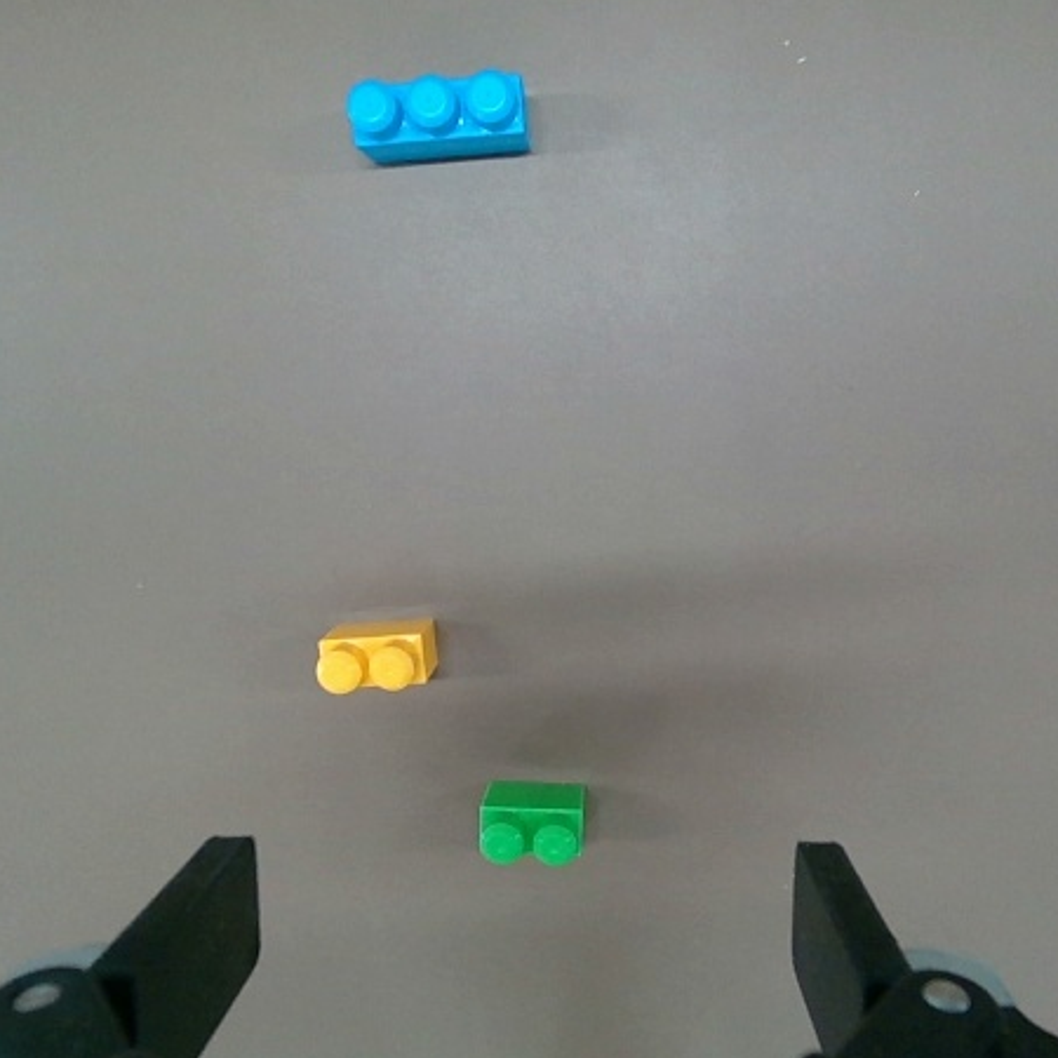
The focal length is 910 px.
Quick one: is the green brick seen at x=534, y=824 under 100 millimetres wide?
yes

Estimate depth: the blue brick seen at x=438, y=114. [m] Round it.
Around 0.49 metres.

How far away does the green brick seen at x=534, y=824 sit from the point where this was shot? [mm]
That's 550 millimetres.

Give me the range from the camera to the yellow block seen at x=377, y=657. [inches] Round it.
Roughly 21 inches from the viewpoint.

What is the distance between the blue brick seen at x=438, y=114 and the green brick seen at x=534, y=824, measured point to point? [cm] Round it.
Around 41 centimetres.

